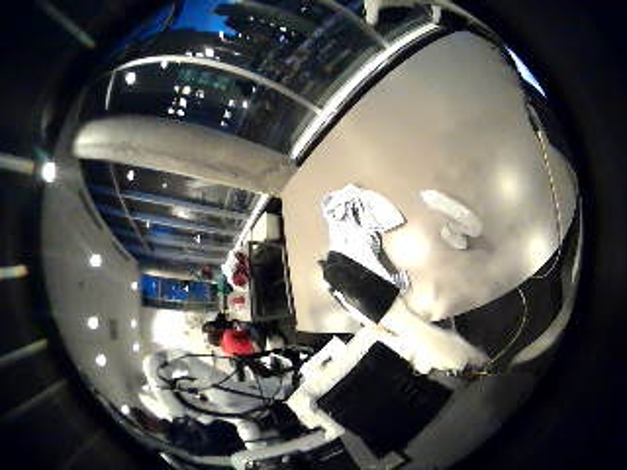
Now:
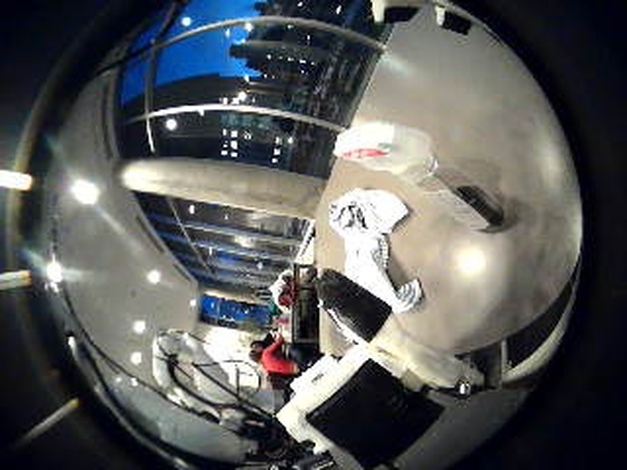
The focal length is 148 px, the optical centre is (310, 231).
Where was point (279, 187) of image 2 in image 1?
[235, 156]
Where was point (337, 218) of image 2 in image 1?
[331, 210]
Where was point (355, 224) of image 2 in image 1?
[350, 219]
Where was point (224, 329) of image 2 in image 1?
[169, 312]
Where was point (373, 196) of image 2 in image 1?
[370, 198]
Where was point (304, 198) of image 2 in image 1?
[262, 172]
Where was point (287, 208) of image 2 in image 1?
[241, 181]
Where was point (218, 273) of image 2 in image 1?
[157, 249]
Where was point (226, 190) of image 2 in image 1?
[178, 158]
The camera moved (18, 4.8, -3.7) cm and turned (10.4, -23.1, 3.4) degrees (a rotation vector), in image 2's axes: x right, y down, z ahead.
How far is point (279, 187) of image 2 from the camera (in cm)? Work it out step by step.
Match in image 1: (235, 156)
Lens distortion: too large to triangulate
Estimated depth ~ 185.8 cm
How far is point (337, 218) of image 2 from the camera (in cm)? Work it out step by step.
Match in image 1: (331, 210)
Lens distortion: small
Without the rotation = (331, 210) rotated by (-10.4, 23.1, -3.4) degrees = (398, 233)
Disparity in x = 398 - 337 = 61 px
Pixels from centre = 398 - 310 = 88 px
Depth = (focal length * move right - pixels from centre * move ahead) / disparity = (148 * 18 - 88 * (-3.7)) / 61 = (2664 - (-325.6)) / 61 = 2989.6 / 61 = 49.0 cm
